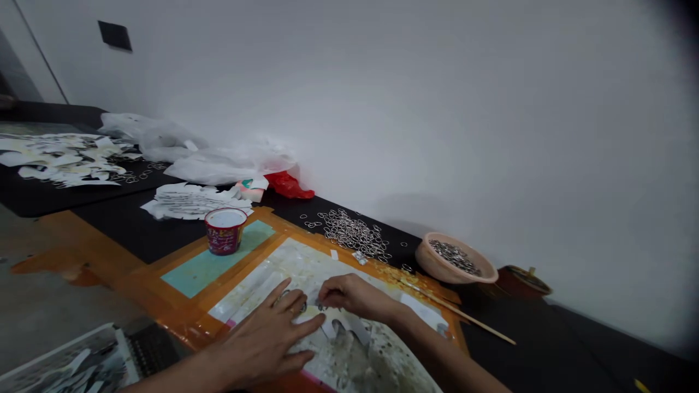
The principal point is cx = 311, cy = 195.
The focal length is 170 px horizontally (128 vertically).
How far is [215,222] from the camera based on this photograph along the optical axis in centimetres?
31.5

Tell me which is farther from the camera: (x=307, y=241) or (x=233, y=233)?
(x=307, y=241)

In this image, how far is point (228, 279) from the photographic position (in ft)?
1.10

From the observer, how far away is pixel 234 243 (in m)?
0.36

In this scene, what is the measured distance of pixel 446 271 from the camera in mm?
436

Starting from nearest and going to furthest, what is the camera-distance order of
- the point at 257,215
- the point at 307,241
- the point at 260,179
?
the point at 307,241
the point at 257,215
the point at 260,179

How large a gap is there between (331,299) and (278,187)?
1.526ft

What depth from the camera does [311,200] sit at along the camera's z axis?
69.2 cm

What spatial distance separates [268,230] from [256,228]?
0.106 ft

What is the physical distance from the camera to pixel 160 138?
692 mm

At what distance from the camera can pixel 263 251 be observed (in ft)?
1.35

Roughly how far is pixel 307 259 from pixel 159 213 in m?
0.38

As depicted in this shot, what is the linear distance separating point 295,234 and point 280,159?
363mm

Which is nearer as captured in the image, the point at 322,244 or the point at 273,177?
the point at 322,244

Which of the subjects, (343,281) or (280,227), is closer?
(343,281)

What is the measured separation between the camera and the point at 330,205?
708mm

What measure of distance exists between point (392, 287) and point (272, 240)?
326 millimetres

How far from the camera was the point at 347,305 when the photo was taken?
0.910ft

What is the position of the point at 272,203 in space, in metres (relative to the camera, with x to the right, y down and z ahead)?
(-0.136, 0.038, 0.602)

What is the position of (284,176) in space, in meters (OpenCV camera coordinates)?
(-0.102, -0.091, 0.646)

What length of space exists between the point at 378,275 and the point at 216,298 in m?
0.36

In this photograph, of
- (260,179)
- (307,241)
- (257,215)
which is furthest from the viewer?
(260,179)

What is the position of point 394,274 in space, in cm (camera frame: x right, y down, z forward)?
(21.8, 27.6, 45.1)
